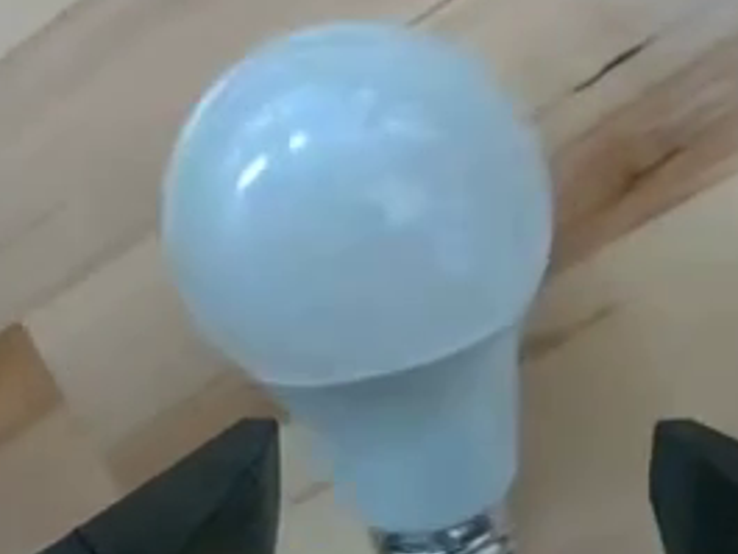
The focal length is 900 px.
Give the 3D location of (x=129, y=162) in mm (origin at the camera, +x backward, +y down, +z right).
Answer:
(-178, -22, -47)

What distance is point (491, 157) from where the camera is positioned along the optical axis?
0.124m

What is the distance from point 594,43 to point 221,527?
11.2cm

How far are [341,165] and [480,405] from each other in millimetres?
42

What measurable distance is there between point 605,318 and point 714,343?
0.062 ft

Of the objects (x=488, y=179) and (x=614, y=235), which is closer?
(x=488, y=179)

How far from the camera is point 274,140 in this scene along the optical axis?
12.0cm

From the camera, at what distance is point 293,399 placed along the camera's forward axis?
0.130m

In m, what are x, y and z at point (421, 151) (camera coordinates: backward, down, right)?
(-0.120, -0.017, 0.007)

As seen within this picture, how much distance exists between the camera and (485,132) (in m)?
0.125

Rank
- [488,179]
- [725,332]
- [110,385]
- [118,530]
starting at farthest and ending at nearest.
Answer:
[110,385], [725,332], [488,179], [118,530]

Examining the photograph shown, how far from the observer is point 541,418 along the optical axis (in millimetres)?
164

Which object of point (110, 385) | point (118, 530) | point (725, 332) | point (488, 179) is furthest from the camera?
point (110, 385)

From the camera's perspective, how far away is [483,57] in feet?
0.526

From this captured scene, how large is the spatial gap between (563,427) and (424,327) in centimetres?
5.4

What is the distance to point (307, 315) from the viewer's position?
121 mm

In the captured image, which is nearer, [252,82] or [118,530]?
[118,530]

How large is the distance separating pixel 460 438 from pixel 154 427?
0.074 meters

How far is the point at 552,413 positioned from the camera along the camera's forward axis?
0.164 meters

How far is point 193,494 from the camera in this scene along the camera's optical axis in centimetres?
8.1

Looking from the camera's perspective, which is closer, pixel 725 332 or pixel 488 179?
pixel 488 179

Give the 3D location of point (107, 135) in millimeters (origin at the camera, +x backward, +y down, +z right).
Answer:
(-178, -28, -51)

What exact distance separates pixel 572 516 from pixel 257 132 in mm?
93
